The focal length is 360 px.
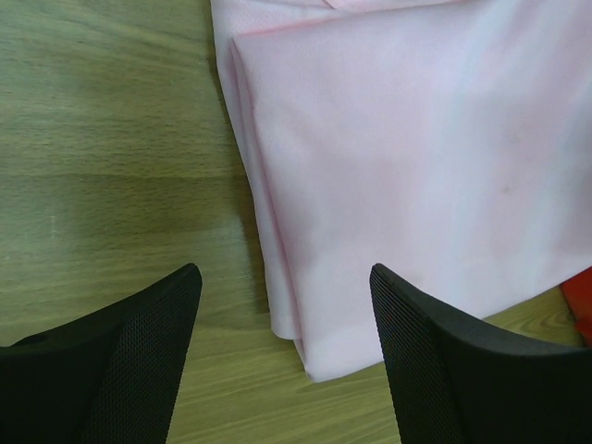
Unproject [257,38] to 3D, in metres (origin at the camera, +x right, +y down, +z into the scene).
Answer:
(-0.016, -0.074, 0.141)

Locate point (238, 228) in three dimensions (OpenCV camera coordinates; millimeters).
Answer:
(-31, 1, 186)

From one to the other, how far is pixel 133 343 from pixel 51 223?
0.302 feet

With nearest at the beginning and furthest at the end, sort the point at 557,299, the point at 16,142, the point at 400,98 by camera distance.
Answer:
1. the point at 16,142
2. the point at 400,98
3. the point at 557,299

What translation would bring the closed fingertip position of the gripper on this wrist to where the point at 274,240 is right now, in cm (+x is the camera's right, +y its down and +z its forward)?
(-0.5, -1.2, 2.9)

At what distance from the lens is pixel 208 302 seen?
7.61 inches

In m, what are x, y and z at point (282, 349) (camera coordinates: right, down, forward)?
(-0.010, 0.076, 0.226)

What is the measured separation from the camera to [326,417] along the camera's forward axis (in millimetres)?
264

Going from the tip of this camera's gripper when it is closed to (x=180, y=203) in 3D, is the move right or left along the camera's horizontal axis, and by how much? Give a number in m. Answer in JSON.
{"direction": "left", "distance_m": 0.049}

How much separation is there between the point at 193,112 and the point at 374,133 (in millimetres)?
82

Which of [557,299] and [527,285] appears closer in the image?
[527,285]

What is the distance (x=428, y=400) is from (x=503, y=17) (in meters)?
0.192

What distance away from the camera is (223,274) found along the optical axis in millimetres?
191

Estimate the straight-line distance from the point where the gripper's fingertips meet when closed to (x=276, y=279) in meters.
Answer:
0.038

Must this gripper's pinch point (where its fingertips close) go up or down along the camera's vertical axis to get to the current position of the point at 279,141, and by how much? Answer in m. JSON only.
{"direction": "up", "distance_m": 0.055}

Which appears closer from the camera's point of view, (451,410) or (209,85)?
(451,410)

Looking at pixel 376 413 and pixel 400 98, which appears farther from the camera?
pixel 376 413

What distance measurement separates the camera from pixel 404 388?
0.341 ft

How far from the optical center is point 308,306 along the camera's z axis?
0.186m

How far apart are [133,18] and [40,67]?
39 millimetres

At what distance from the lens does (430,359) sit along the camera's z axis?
0.083 m

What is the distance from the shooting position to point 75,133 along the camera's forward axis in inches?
5.64

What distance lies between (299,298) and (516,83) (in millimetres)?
166

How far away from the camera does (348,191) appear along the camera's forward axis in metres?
0.175

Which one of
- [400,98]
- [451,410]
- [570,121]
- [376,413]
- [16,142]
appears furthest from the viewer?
[376,413]

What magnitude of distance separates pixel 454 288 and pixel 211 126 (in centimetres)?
16.9

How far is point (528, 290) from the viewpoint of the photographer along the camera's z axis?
9.71 inches
